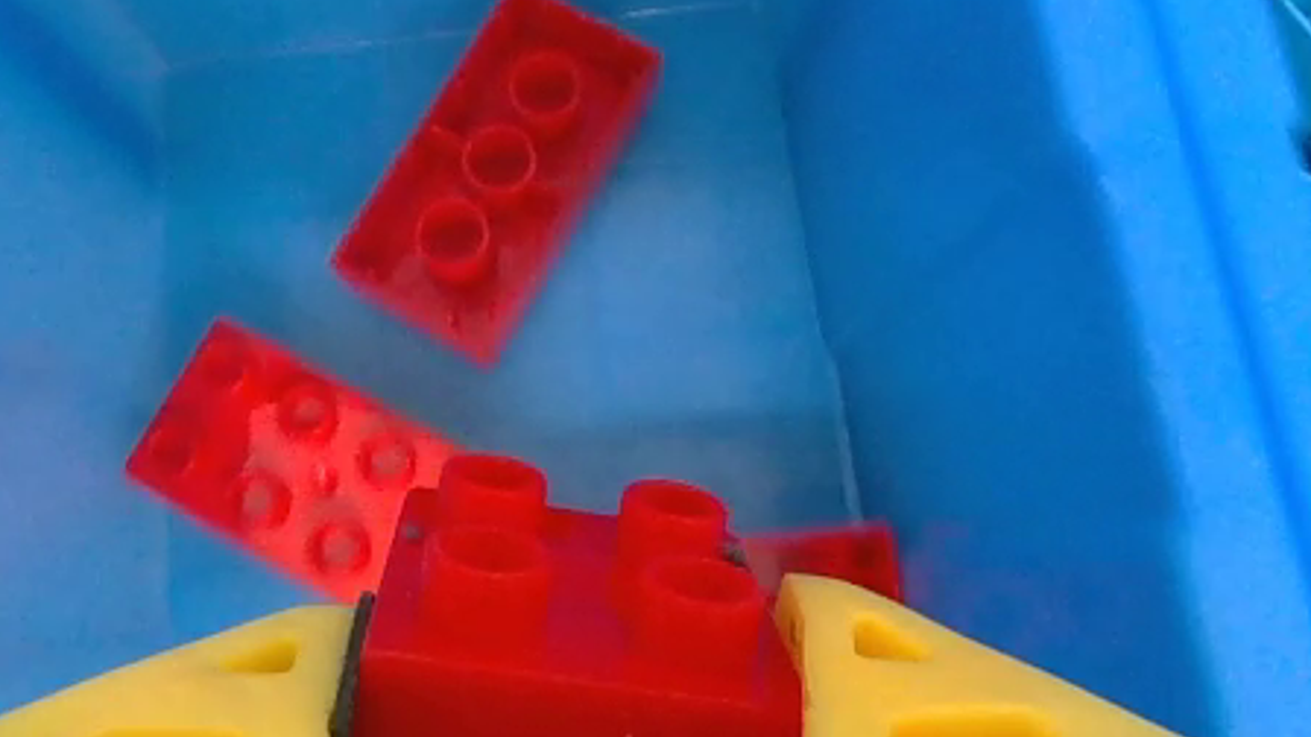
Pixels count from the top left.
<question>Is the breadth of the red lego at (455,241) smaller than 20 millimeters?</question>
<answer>No.</answer>
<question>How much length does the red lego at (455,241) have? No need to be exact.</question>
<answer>63 millimeters.</answer>
